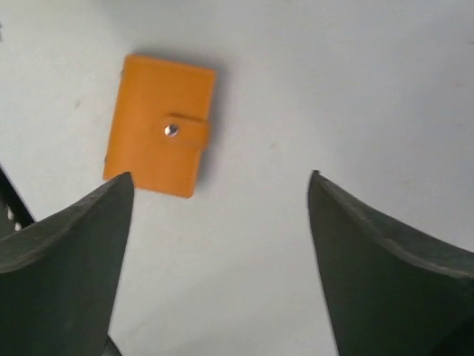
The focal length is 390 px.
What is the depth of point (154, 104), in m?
0.310
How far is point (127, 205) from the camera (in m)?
0.146
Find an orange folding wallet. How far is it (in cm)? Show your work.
Pixel: (159, 128)
Edge pixels: (149, 189), (173, 62)
Size in the image = sqrt((173 - 149)^2 + (189 - 62)^2) = 129 px
Real size: about 10.2 cm
Depth = focal length * real size / size in the image = 390 * 10.2 / 129 = 30.8 cm
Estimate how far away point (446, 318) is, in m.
0.062
